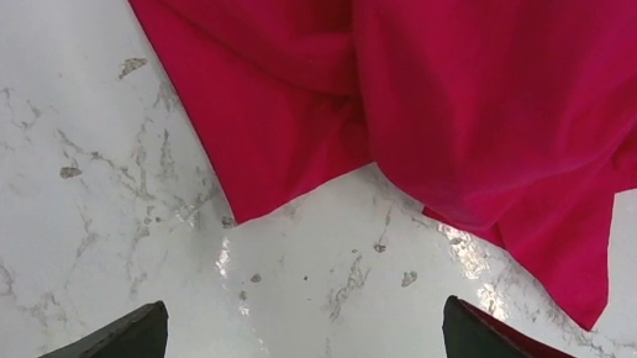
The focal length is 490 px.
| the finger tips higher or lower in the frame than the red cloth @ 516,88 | lower |
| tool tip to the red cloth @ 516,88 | 0.12 m |
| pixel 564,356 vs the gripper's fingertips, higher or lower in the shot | lower |
